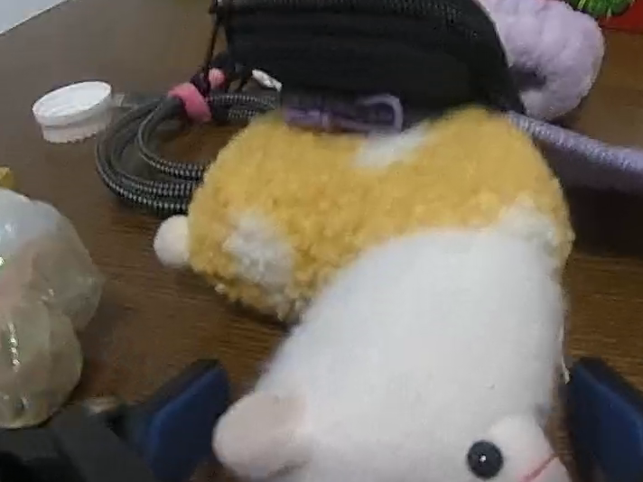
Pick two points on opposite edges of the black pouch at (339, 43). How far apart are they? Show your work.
Actual size ≈ 7.0 cm
Endpoints: (223, 31), (506, 61)
Size in the image = √((506 − 223)² + (61 − 31)²) = 285 px
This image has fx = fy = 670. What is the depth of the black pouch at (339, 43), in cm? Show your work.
Distance = focal length × actual size ÷ size in the image = 670 × 7.0 ÷ 285 = 16.5 cm
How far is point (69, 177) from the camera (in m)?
0.26
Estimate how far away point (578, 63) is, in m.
0.26
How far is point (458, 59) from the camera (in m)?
0.15
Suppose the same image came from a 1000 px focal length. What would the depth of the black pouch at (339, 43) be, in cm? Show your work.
Distance = focal length × actual size ÷ size in the image = 1000 × 7.0 ÷ 285 = 24.6 cm
